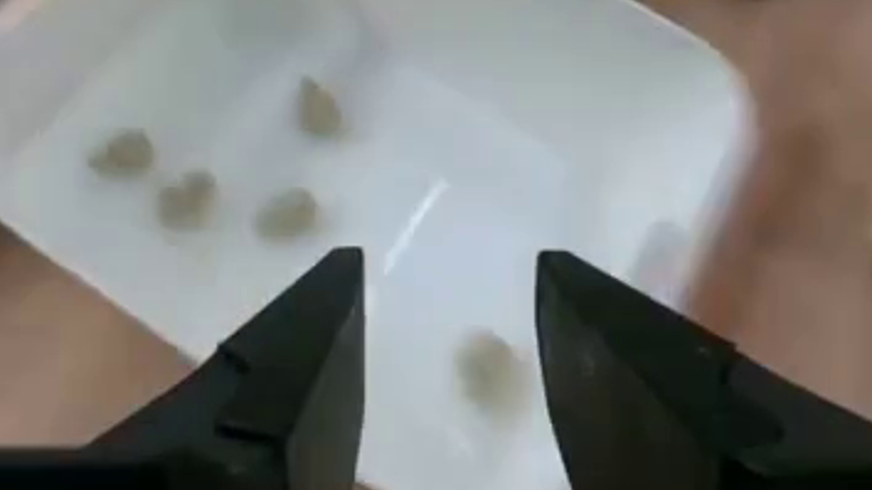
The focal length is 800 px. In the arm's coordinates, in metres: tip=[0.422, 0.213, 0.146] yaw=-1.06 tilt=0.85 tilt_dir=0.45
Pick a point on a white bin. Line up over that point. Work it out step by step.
White bin: at (553, 114)
Where the gripper would land: (385, 438)
Offset right in the picture ≈ 0.054 m
Offset up in the picture ≈ 0.098 m
Picture right, in the arm's axes = (cos(yaw), sin(yaw)) = (cos(-1.06), sin(-1.06)) = (0.489, -0.872)
Picture up, in the arm's axes = (-sin(yaw), cos(yaw)) = (0.872, 0.489)
Move = offset right × picture right + offset up × picture up = 0.054 × (0.489, -0.872) + 0.098 × (0.872, 0.489) = (0.112, 0.001) m
Goal = tip + move = (0.422, 0.213) + (0.112, 0.001) = (0.534, 0.214) m
Length of the move = √(0.112² + 0.001²) = 0.112 m
Already lined up (within 0.02 m)? 0.112 ≥ 0.02, so no
